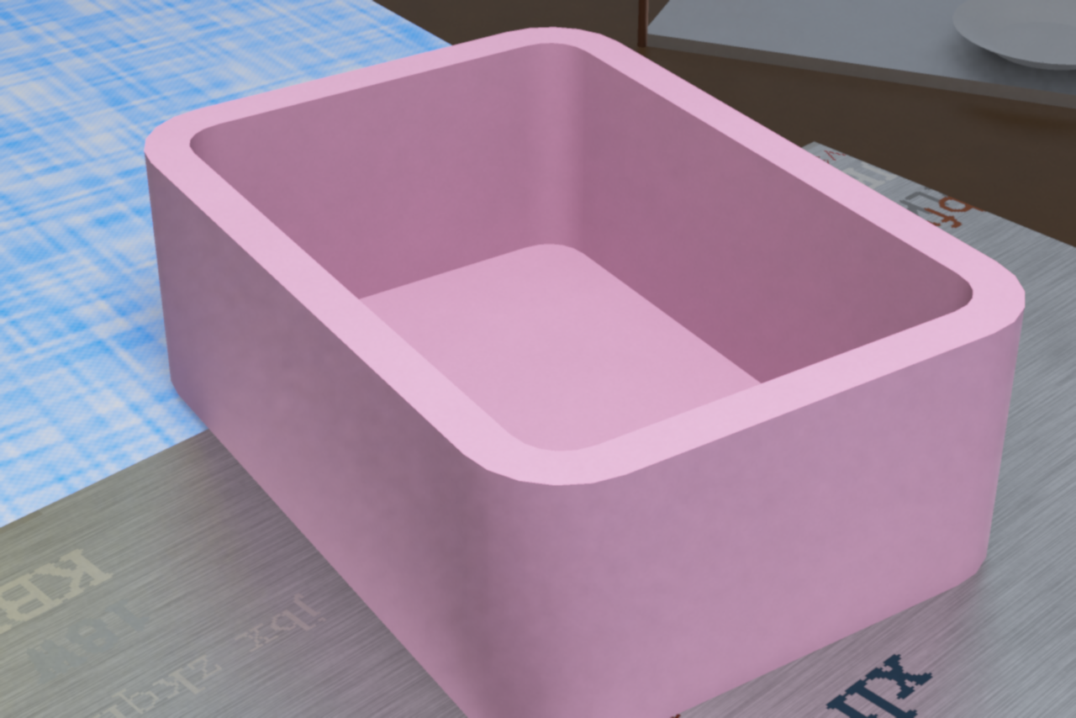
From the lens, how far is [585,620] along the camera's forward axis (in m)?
0.275

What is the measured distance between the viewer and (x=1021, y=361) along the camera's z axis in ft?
1.246

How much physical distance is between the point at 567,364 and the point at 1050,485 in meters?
0.091

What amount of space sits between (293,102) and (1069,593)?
16.4 cm

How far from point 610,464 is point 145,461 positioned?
116 millimetres

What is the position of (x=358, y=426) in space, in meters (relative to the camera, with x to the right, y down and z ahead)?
(-0.027, 0.010, 0.298)

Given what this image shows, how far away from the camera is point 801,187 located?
0.339m

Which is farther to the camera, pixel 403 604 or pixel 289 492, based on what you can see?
pixel 289 492

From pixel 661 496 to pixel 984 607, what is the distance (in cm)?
7.5

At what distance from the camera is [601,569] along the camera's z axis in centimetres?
27.2

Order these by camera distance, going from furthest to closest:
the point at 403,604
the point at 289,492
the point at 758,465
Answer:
1. the point at 289,492
2. the point at 403,604
3. the point at 758,465

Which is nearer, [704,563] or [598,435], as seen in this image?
[704,563]

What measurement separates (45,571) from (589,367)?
0.108 meters

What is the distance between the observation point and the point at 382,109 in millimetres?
376

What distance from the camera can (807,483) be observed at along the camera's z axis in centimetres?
28.7

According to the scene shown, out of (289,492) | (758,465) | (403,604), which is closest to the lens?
(758,465)

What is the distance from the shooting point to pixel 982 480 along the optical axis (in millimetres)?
312

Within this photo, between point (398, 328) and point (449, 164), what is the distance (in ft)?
0.114

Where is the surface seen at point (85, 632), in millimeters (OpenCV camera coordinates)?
(-72, 43, 311)

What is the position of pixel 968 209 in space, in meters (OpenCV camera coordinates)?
(0.095, -0.033, 0.433)

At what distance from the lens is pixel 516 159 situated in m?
0.400

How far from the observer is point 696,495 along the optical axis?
0.275 meters
